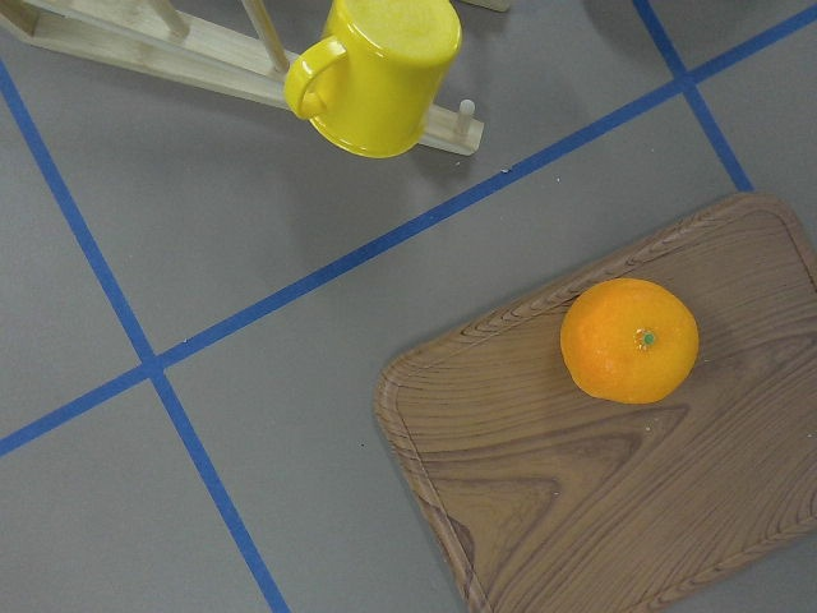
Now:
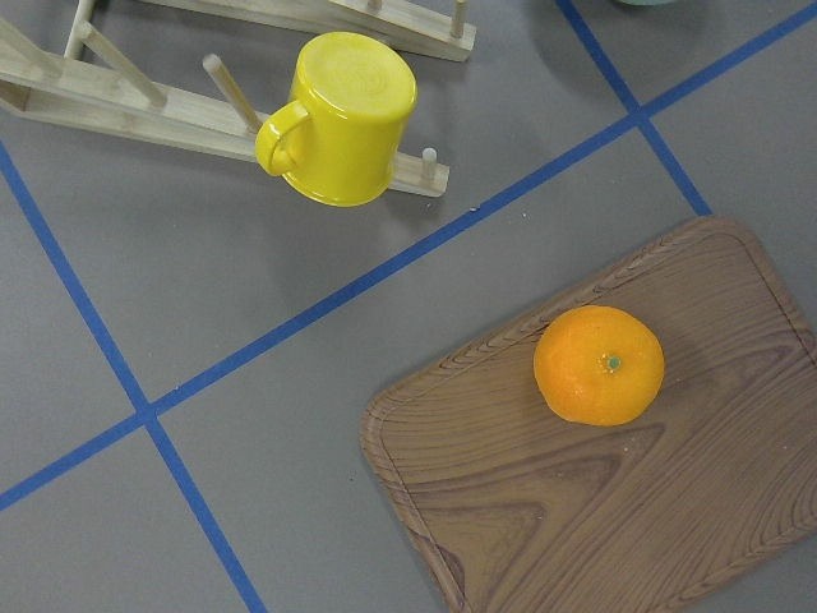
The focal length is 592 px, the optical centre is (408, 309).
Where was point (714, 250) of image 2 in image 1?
[754, 228]
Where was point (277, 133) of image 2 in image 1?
[309, 72]
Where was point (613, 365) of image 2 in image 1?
[647, 341]
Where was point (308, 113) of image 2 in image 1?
[345, 50]
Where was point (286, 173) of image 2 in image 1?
[314, 117]
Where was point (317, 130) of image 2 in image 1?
[352, 71]
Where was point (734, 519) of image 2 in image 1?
[753, 505]
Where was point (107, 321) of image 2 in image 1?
[114, 267]
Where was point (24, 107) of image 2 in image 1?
[33, 32]
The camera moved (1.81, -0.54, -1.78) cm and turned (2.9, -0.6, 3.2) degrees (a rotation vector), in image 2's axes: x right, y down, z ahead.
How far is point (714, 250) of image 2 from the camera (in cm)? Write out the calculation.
In image 1: (754, 228)
Lens distortion: small
Corrected for the turn = (754, 228) rotated by (-2.9, 0.6, -3.2) degrees = (756, 239)
Disparity in x = 756 - 714 = 42 px
Pixels from centre = 756 - 408 = 348 px
Depth = (focal length * move right - pixels from centre * move ahead) / disparity = (592 * 1.81 - 348 * (-1.78)) / 42 = (1071.52 - (-619.44)) / 42 = 1690.96 / 42 = 40.3 cm
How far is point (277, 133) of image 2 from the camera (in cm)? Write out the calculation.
In image 1: (309, 72)
Lens distortion: small
Corrected for the turn = (309, 72) rotated by (-2.9, 0.6, -3.2) degrees = (305, 112)
Disparity in x = 305 - 277 = 28 px
Pixels from centre = 305 - 408 = -103 px
Depth = (focal length * move right - pixels from centre * move ahead) / disparity = (592 * 1.81 - (-103) * (-1.78)) / 28 = (1071.52 - 183.34) / 28 = 888.18 / 28 = 31.7 cm
